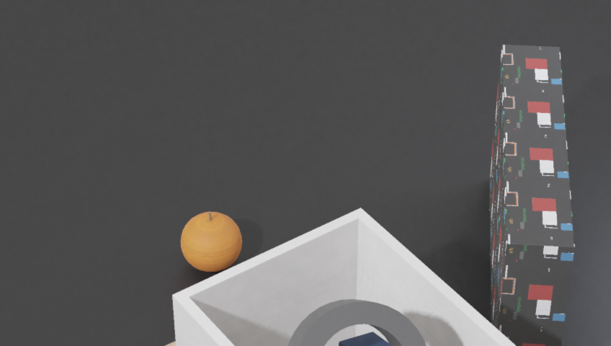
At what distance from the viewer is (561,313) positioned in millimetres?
1461

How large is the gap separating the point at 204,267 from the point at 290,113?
29.8 centimetres

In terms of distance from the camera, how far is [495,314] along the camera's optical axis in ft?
5.014

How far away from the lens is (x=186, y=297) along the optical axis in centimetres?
137.4

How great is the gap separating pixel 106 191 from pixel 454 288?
39.8 cm

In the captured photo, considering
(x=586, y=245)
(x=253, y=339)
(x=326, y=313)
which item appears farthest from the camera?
(x=586, y=245)

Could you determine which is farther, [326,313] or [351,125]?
[351,125]

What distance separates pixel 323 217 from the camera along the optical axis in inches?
67.57

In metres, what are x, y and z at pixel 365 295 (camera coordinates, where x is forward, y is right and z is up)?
(1.499, 0.056, -0.114)

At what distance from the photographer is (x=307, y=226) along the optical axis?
1.704 metres

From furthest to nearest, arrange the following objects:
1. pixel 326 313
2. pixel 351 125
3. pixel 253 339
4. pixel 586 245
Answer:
pixel 351 125, pixel 586 245, pixel 253 339, pixel 326 313

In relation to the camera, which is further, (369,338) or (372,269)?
(372,269)

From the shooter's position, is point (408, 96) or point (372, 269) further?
point (408, 96)

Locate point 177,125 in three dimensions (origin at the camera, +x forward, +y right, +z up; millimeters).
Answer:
(1843, -146, 55)

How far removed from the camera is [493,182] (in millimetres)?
1669

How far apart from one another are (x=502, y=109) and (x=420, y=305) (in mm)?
256

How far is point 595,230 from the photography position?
169.9 cm

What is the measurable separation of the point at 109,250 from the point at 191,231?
107 millimetres

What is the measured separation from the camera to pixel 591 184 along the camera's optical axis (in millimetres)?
1759

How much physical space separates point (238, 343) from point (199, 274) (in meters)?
0.210

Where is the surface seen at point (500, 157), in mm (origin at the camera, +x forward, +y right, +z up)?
(1574, 190, 15)

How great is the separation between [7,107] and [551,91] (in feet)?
2.136

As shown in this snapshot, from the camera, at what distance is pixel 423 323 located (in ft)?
4.675
